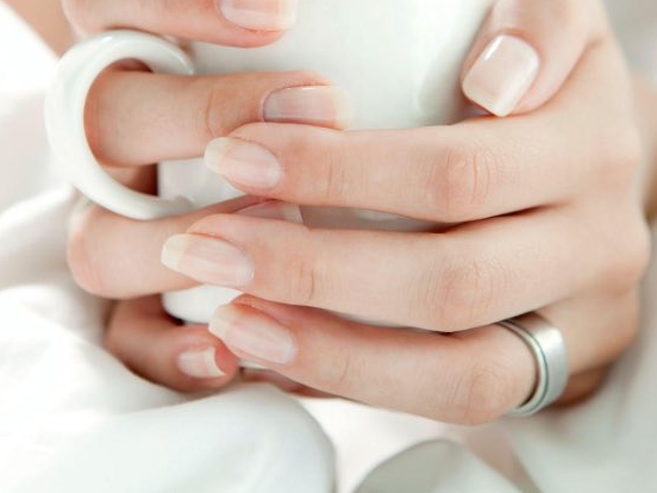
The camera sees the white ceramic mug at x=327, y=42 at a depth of 27cm.
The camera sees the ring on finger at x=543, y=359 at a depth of 30cm.
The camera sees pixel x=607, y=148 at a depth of 31cm.
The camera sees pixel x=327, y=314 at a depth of 29cm.
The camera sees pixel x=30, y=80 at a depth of 35cm.
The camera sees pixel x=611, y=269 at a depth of 32cm.
